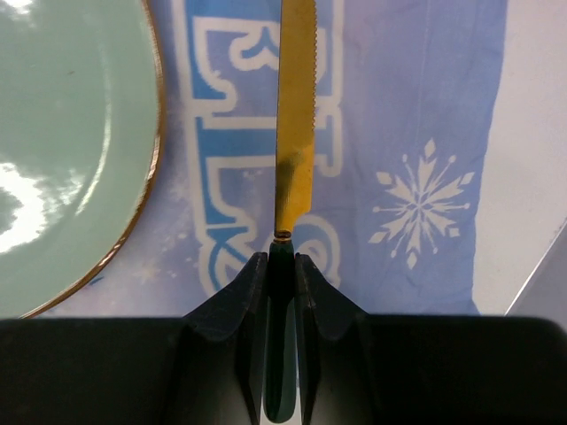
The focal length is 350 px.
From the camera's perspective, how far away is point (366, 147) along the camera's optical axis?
0.605 ft

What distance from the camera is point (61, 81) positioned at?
0.14 metres

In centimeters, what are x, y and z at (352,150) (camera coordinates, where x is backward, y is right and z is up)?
(-18.2, 3.7, 3.1)

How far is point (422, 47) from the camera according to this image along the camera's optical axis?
178mm

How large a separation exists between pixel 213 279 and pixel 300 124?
0.307ft

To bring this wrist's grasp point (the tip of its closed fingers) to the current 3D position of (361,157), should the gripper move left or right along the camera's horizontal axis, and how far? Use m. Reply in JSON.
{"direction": "right", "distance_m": 0.043}

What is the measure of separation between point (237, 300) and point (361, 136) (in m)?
0.12

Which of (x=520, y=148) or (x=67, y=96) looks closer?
(x=67, y=96)

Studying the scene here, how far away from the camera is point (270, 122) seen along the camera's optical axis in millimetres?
166

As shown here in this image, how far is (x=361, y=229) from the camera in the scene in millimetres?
198

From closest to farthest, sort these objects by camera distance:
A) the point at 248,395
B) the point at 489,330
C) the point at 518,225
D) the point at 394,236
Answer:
the point at 489,330, the point at 248,395, the point at 394,236, the point at 518,225

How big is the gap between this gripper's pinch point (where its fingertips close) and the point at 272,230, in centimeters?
3.5

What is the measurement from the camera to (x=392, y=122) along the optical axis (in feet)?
0.61

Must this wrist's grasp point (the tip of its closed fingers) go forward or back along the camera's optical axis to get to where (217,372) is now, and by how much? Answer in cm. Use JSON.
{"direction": "back", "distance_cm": 9.8}

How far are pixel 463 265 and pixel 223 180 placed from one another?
6.72 inches

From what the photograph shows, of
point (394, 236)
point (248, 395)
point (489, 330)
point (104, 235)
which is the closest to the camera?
point (489, 330)

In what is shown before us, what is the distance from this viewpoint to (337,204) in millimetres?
189

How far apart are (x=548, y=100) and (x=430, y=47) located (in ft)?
0.33

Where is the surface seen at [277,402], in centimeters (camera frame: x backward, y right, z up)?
(-13.7, -0.1, -7.6)

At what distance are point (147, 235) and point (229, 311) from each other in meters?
0.10

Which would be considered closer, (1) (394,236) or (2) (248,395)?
(2) (248,395)

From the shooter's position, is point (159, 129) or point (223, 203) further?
point (223, 203)

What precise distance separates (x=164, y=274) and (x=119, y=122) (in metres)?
0.07

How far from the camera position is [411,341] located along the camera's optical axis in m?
0.03

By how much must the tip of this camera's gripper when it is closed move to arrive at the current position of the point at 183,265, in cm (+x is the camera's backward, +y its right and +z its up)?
(-2.4, -4.8, -0.6)

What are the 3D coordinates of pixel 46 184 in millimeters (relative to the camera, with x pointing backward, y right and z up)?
(-144, -98, 11)

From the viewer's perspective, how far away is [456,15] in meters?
0.18
